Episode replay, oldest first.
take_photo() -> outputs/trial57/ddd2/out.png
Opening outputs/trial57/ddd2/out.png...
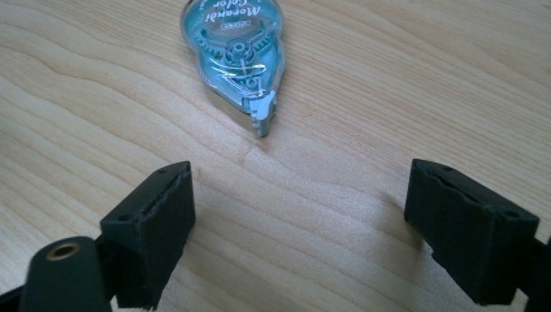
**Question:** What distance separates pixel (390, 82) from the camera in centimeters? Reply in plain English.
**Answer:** The range from the camera to pixel (390, 82) is 13.6 cm.

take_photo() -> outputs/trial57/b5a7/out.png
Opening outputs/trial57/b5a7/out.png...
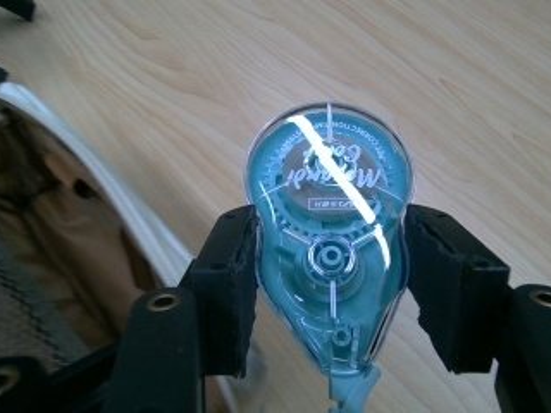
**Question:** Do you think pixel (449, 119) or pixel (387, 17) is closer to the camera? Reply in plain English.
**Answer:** Of pixel (449, 119) and pixel (387, 17), nearest the camera position is pixel (449, 119).

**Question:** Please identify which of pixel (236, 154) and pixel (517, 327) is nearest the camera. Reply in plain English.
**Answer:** Weighing pixel (236, 154) against pixel (517, 327) for camera distance, the nearer is pixel (517, 327).

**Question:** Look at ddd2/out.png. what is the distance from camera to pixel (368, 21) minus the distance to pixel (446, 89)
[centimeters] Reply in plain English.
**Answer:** The depth gap between pixel (446, 89) and the farther pixel (368, 21) is 2.5 cm.

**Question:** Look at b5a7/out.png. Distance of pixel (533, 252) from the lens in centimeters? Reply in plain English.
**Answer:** The distance from the camera to pixel (533, 252) comes out to 23.9 cm.

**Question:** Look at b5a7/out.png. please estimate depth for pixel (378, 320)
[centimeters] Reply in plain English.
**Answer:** The picture puts pixel (378, 320) at a depth of 8.5 cm.

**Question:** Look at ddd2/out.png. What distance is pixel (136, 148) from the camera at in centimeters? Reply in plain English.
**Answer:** The z-distance from the camera to pixel (136, 148) is 11.7 cm.

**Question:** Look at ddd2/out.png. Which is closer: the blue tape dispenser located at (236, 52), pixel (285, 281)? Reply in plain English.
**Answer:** Depth-wise, of the blue tape dispenser located at (236, 52) and pixel (285, 281), the nearer is pixel (285, 281).

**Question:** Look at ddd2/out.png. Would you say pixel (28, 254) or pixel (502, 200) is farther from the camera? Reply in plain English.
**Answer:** Checking pixel (28, 254) against pixel (502, 200), the farther from the camera turns out to be pixel (28, 254).

